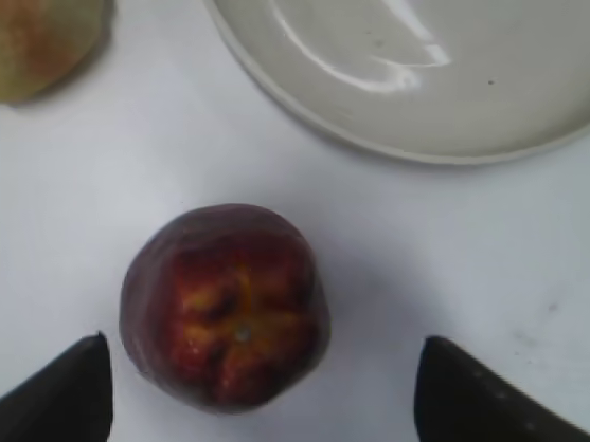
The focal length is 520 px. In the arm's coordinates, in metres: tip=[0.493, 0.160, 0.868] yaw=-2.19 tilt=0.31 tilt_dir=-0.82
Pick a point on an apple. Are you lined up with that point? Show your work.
Apple: pixel (224, 306)
Going straight down, the gripper lands at: (256, 357)
Gap right in the image ≈ -0.009 m
Gap up in the image ≈ 0.012 m
Image right, in the arm's axes = (cos(yaw), sin(yaw)) = (cos(-2.19), sin(-2.19)) = (-0.580, -0.814)
Image up, in the arm's axes = (-sin(yaw), cos(yaw)) = (0.814, -0.580)
Move = gap right · image right + gap up · image up = -0.009 · (-0.580, -0.814) + 0.012 · (0.814, -0.580) = (0.015, 0.000) m
Goal = tip + move = (0.493, 0.160) + (0.015, 0.000) = (0.508, 0.160) m
Length of the move = √(0.015² + 0.000²) = 0.015 m
Lined up (within 0.02 m)? 0.015 < 0.02, so yes
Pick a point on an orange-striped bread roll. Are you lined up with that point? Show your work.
Orange-striped bread roll: pixel (7, 47)
Going straight down, the gripper lands at: (256, 357)
Gap right in the image ≈ -0.076 m
Gap up in the image ≈ 0.087 m
Image right, in the arm's axes = (cos(yaw), sin(yaw)) = (cos(-2.19), sin(-2.19)) = (-0.580, -0.814)
Image up, in the arm's axes = (-sin(yaw), cos(yaw)) = (0.814, -0.580)
Move = gap right · image right + gap up · image up = -0.076 · (-0.580, -0.814) + 0.087 · (0.814, -0.580) = (0.115, 0.011) m
Goal = tip + move = (0.493, 0.160) + (0.115, 0.011) = (0.608, 0.171) m
Length of the move = √(0.115² + 0.011²) = 0.116 m
Lined up (within 0.02 m)? 0.116 ≥ 0.02, so no
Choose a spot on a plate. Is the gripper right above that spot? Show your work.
Plate: pixel (422, 136)
Going straight down, the gripper lands at: (256, 357)
Gap right in the image ≈ 0.068 m
Gap up in the image ≈ 0.065 m
Image right, in the arm's axes = (cos(yaw), sin(yaw)) = (cos(-2.19), sin(-2.19)) = (-0.580, -0.814)
Image up, in the arm's axes = (-sin(yaw), cos(yaw)) = (0.814, -0.580)
Move = gap right · image right + gap up · image up = 0.068 · (-0.580, -0.814) + 0.065 · (0.814, -0.580) = (0.013, -0.093) m
Goal = tip + move = (0.493, 0.160) + (0.013, -0.093) = (0.506, 0.067) m
Length of the move = √(0.013² + (-0.093)²) = 0.094 m
Lined up (within 0.02 m)? 0.094 ≥ 0.02, so no
